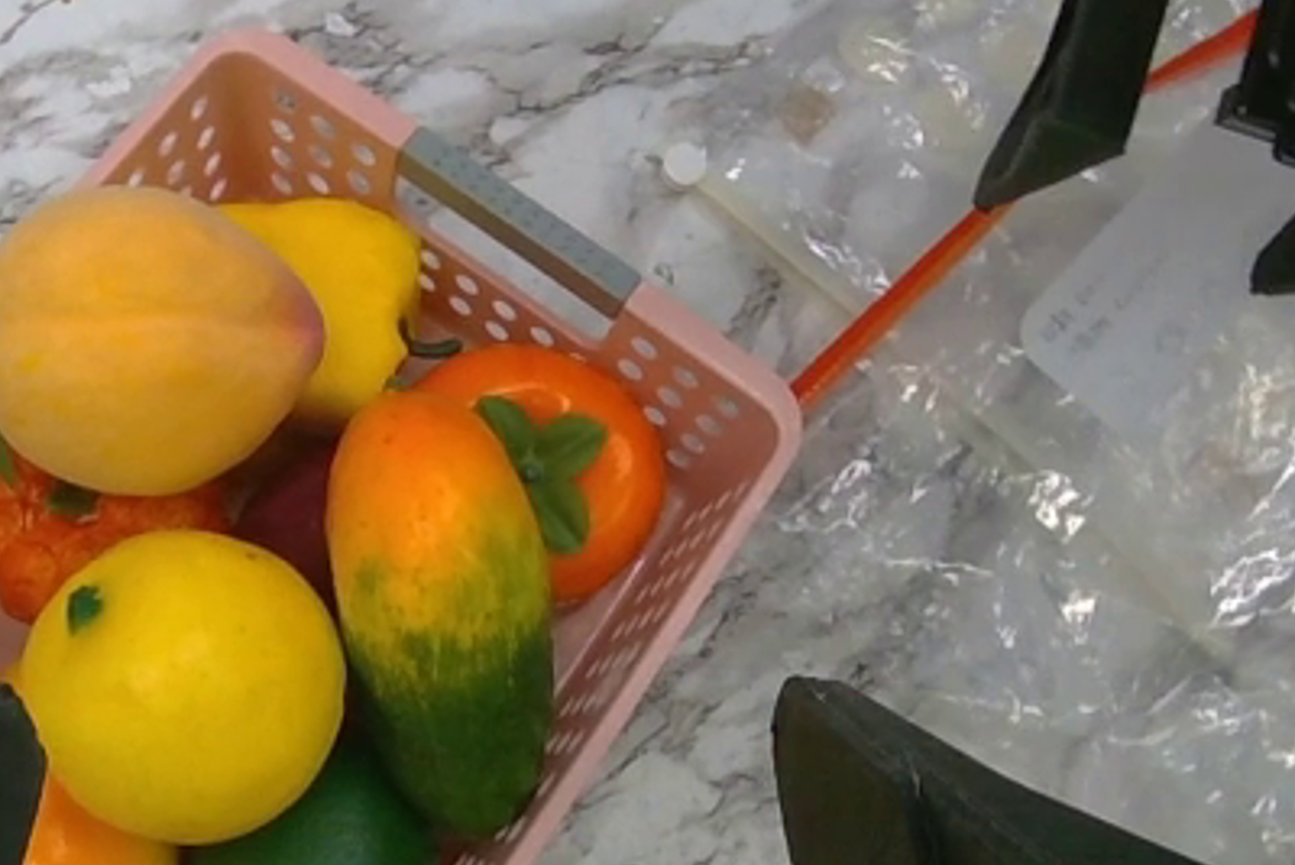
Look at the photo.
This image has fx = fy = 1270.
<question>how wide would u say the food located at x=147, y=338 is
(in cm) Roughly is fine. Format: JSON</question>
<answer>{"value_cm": 8}</answer>
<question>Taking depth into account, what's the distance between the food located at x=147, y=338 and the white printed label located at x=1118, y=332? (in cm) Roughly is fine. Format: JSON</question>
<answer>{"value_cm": 36}</answer>
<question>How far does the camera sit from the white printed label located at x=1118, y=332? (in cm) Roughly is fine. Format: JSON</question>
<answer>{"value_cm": 46}</answer>
